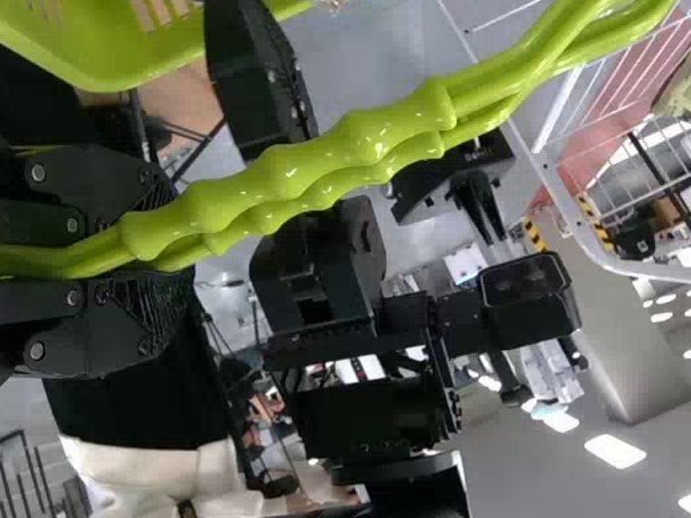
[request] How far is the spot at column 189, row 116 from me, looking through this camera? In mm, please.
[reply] 1563 millimetres
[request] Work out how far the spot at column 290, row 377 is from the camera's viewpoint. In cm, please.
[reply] 30.8 centimetres
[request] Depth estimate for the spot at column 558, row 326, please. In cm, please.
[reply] 25.2 centimetres
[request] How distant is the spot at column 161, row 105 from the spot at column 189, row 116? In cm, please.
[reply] 10.8 centimetres
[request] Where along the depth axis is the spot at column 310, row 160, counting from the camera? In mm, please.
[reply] 146 millimetres
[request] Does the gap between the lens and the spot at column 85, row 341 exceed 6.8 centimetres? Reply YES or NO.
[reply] YES
